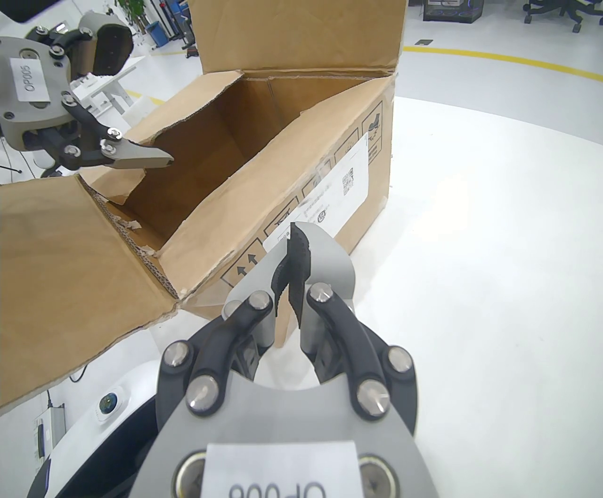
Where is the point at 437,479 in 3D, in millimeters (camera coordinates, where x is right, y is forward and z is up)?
(115, 158, -188)

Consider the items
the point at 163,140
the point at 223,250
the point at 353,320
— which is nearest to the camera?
the point at 353,320

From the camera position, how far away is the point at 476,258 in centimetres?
23.6

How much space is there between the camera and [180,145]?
0.32m

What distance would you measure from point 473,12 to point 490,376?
298.3 cm

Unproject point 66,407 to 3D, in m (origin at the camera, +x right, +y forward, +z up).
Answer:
(-1.003, 0.917, -0.739)

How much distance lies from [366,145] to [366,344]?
175mm

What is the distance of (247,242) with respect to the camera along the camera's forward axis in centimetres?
14.4

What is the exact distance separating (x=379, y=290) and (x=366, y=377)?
20.6cm

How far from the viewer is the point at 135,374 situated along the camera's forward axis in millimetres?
584

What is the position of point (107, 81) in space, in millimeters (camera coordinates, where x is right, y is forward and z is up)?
(-1285, 1480, 1116)

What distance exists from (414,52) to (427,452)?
2.48 meters

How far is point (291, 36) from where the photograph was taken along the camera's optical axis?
0.21 m

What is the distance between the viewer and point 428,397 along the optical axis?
18.9 centimetres

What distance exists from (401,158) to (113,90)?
2.14 meters

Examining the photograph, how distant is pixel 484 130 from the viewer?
32.1 cm

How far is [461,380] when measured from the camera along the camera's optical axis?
188 millimetres

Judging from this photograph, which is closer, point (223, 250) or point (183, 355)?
point (183, 355)

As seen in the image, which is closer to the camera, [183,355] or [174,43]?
[183,355]

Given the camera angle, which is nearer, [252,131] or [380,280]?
[380,280]

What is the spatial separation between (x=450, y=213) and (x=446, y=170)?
75 millimetres

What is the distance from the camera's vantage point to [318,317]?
7.8 cm

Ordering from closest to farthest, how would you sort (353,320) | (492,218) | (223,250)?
(353,320) < (223,250) < (492,218)
